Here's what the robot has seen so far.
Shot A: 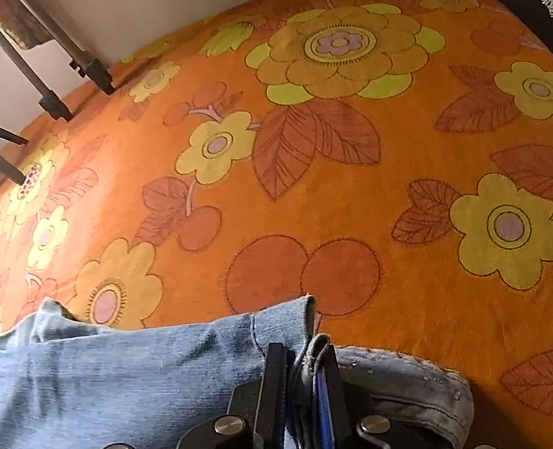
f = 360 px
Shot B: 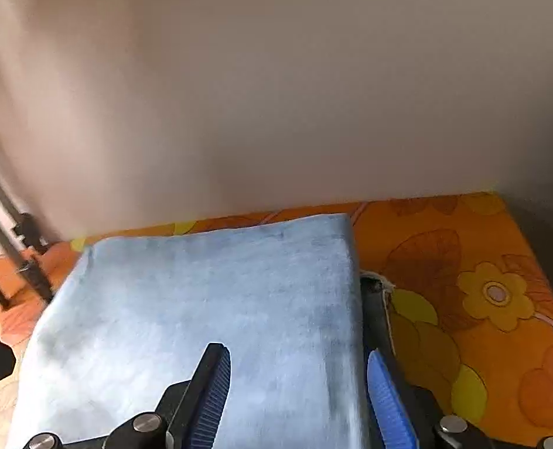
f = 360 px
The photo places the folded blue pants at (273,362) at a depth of 16.5 centimeters.
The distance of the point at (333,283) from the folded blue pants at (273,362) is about 5.0 centimeters.
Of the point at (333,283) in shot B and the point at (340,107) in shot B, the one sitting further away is the point at (340,107) in shot B.
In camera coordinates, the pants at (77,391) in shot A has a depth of 17.8 centimeters.
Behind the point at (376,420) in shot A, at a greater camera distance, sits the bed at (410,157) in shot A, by 12.9 centimeters.
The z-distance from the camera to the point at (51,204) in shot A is 33.0 centimeters.
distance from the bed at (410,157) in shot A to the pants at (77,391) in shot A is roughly 24.7 centimeters
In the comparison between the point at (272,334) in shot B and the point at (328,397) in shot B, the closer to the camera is the point at (328,397) in shot B.
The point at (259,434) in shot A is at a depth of 7.3 centimeters.
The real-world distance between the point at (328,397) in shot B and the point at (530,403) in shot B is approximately 13.7 centimeters.
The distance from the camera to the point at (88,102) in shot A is 42.5 centimeters.
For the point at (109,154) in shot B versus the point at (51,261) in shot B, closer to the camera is the point at (109,154) in shot B.
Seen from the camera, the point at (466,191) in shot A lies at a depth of 17.8 centimeters.
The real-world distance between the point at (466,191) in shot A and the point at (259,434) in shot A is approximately 16.5 centimeters.
